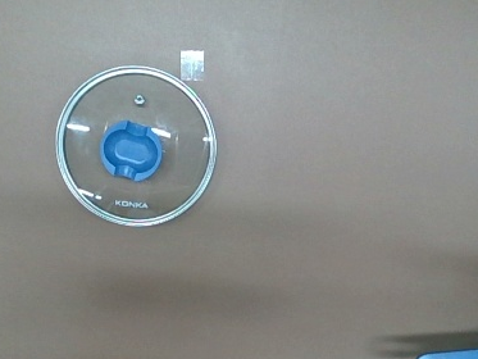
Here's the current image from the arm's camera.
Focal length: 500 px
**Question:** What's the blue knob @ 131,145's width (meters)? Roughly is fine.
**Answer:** 0.06

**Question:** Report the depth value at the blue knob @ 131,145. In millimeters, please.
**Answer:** 484

